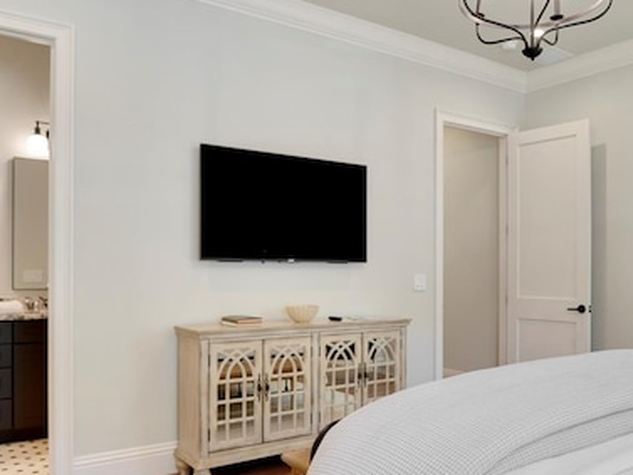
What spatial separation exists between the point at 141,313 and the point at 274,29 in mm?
1885

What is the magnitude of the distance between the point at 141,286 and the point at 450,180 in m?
3.39

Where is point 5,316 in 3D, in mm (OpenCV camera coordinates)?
(-1955, 517, 4165)

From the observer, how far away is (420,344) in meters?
4.37

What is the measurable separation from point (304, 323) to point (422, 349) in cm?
123

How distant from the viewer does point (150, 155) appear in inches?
137

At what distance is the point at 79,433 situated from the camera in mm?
3218

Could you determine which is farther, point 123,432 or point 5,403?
point 5,403

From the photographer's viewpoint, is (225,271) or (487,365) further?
(487,365)

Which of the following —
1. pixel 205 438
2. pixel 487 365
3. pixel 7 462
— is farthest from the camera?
pixel 487 365

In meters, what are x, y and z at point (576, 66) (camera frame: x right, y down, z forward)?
(2.02, -1.33, 4.58)

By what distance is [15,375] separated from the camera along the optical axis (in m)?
4.18

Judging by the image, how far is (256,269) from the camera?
12.4 feet

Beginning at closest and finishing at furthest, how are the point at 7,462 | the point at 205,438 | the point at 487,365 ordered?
the point at 205,438
the point at 7,462
the point at 487,365

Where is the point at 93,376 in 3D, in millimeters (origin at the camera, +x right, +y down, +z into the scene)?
(-1132, 724, 3270)

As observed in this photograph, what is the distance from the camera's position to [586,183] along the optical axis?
421cm

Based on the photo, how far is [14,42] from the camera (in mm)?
4821

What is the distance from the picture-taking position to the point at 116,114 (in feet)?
11.1

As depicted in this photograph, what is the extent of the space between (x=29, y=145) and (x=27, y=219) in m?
0.53

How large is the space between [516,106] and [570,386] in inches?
149

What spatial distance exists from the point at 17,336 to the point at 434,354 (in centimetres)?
280

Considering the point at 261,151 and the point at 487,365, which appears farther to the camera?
the point at 487,365

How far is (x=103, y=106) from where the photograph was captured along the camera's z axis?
11.1 ft
